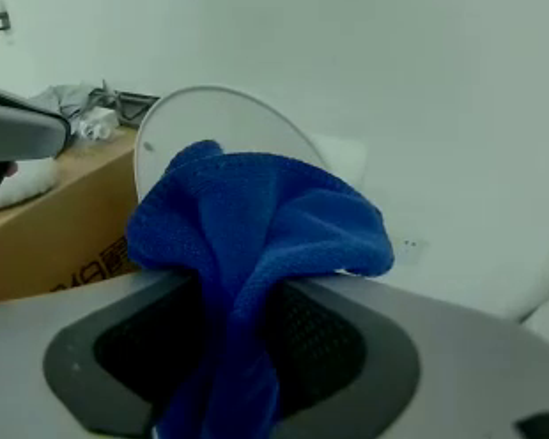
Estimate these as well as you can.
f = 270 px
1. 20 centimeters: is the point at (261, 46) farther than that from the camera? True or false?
true
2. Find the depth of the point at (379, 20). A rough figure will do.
34 centimeters
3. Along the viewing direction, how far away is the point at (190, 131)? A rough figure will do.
34 centimeters
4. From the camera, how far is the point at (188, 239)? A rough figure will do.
11 centimeters
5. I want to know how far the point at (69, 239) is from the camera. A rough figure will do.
46 centimeters
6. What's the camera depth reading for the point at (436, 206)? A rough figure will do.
51 centimeters
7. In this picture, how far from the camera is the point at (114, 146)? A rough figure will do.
53 centimeters
